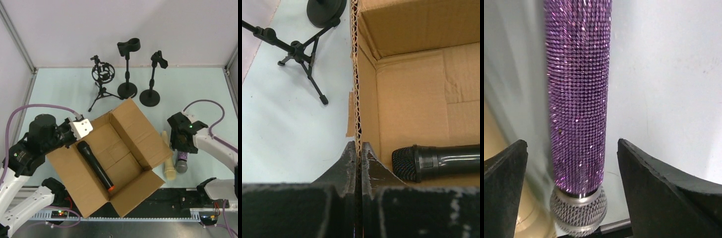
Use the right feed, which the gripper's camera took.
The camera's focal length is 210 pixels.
Question: What's the left-right separation from the fingertips to the purple glitter microphone at <578, 74>?
Answer: Right by 0.4 cm

Question: How far should I advance the hand so its fingertips are level with the purple glitter microphone at <578, 74>?
Answer: 1.5 cm

